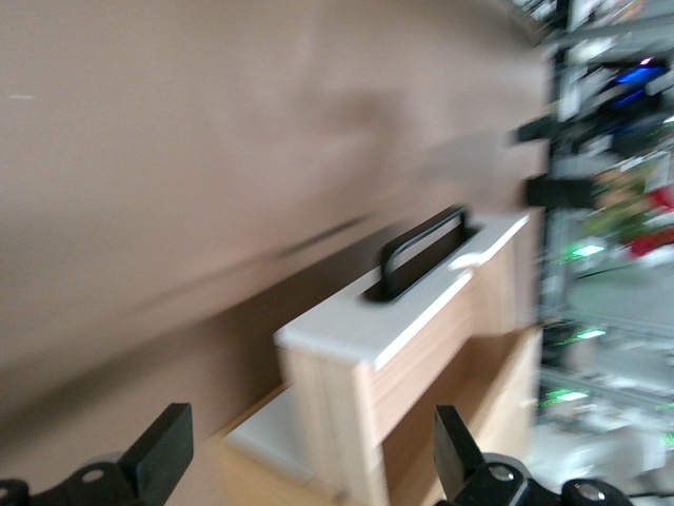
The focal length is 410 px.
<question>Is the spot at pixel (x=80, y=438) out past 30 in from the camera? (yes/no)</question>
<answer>no</answer>
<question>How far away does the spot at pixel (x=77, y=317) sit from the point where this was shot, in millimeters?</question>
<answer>In camera coordinates, the spot at pixel (x=77, y=317) has a depth of 273 mm.</answer>
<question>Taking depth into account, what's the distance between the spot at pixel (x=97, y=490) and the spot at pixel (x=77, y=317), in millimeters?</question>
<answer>The spot at pixel (x=97, y=490) and the spot at pixel (x=77, y=317) are 213 mm apart.</answer>
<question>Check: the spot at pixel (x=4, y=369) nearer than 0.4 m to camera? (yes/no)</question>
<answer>yes</answer>
